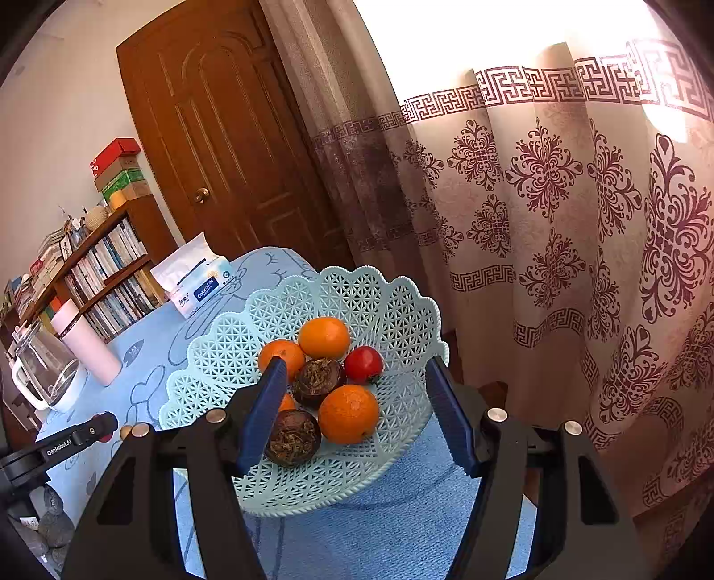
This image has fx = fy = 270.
Prompt: the move from the red tomato at (363, 363) to the orange at (348, 416) in camera left/right, up/down, forward/back? No need to be exact.
Response: Left 10 mm, down 19 mm, back 47 mm.

Prompt: Depth check: is the pale blue lattice fruit basket at (388, 316) closer to or farther from the camera than the orange at (348, 416) is? Answer closer or farther.
Response: Farther.

Prompt: Is the red tomato at (363, 363) narrow enough relative to a 10 mm gripper opening?
Response: No.

Prompt: In this wrist-camera image, is the brown round fruit at (296, 437) closer to the camera than the pale blue lattice fruit basket at (388, 316) or farther from it?
Response: Closer.

Prompt: For the pale blue lattice fruit basket at (388, 316) to reach the orange at (348, 416), which vertical direction in the image does it need to move?
Response: Down.

